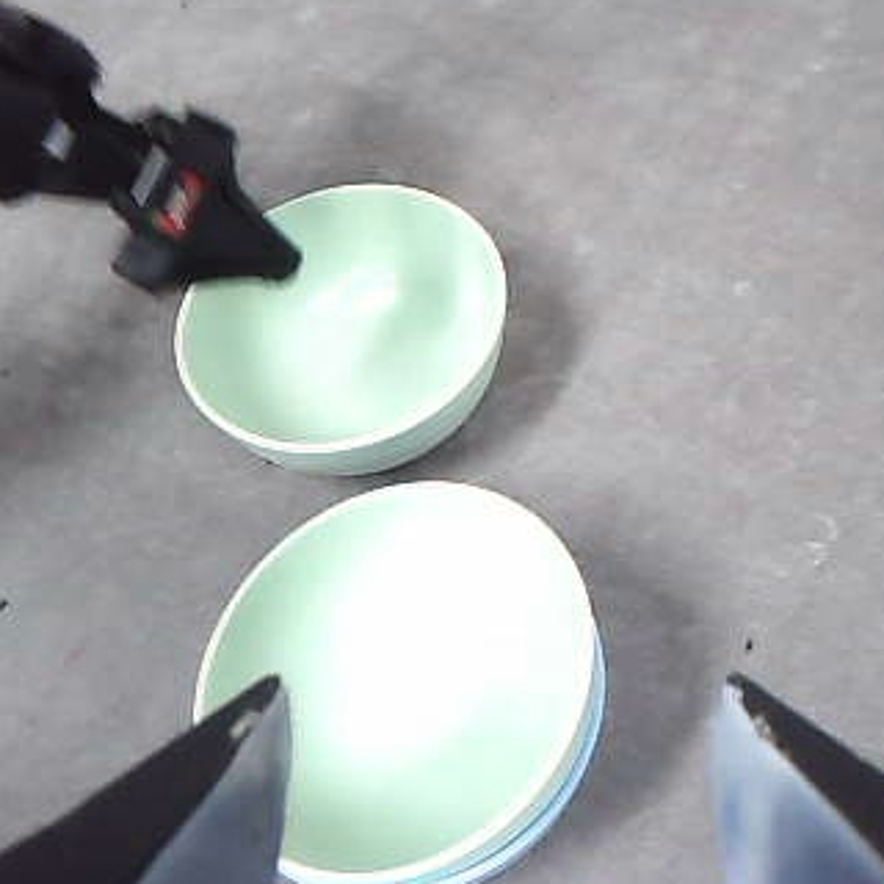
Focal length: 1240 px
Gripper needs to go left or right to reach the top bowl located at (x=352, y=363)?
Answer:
left
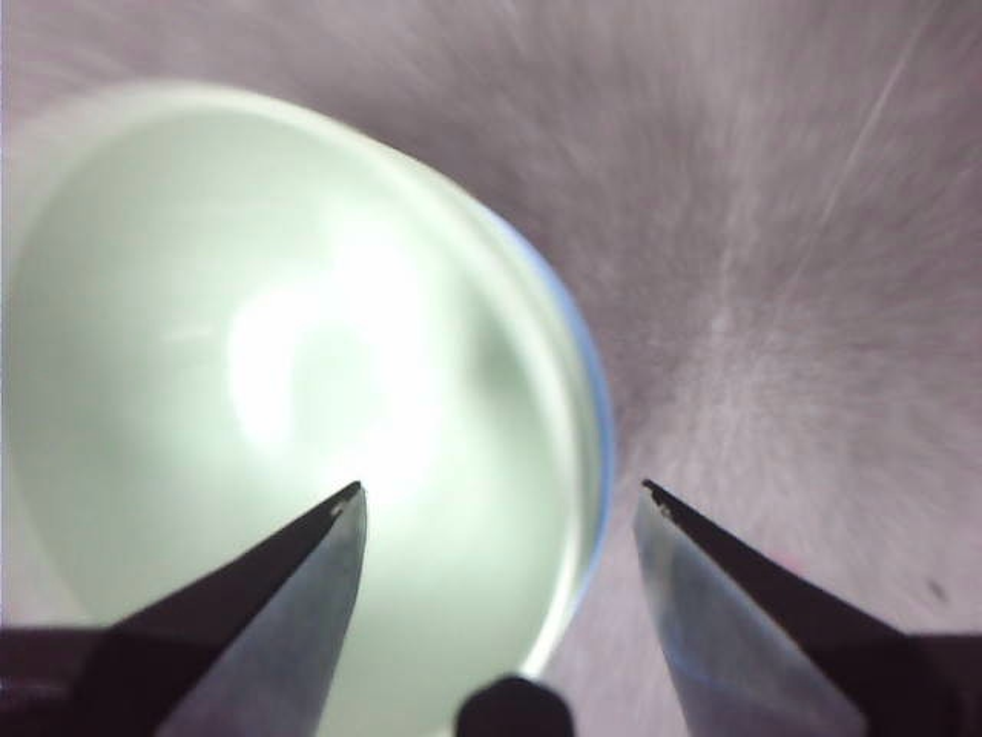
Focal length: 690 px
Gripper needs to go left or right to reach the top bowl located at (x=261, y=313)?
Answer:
left
